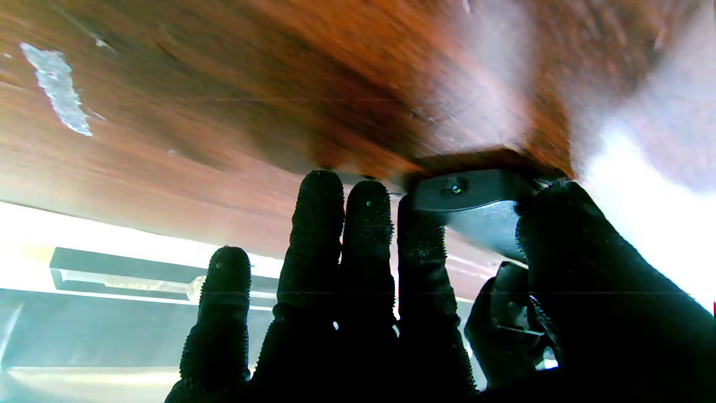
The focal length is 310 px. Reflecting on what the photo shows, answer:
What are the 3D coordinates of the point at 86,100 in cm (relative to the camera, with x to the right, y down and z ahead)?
(-8.3, -3.2, 9.4)

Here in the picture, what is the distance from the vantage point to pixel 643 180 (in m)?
0.091

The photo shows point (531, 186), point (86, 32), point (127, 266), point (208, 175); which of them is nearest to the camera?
point (86, 32)

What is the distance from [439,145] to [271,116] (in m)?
0.049

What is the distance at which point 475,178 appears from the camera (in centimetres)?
8.8

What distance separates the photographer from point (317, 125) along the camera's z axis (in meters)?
0.088

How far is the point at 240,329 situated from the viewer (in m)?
0.115

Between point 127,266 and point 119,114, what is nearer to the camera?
point 119,114

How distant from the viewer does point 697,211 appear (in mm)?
105

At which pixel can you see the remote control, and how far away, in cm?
(475, 198), 8.6 cm

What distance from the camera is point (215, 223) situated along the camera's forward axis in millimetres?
272

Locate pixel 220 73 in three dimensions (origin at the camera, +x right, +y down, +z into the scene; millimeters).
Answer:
(-32, -31, 72)

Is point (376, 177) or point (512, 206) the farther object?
point (376, 177)

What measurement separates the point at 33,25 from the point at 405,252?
0.113 meters

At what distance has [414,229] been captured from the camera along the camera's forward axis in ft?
0.351

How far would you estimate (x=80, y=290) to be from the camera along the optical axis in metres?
0.369

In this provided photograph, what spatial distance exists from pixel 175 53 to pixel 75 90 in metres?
0.047

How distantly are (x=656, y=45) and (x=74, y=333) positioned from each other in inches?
20.66
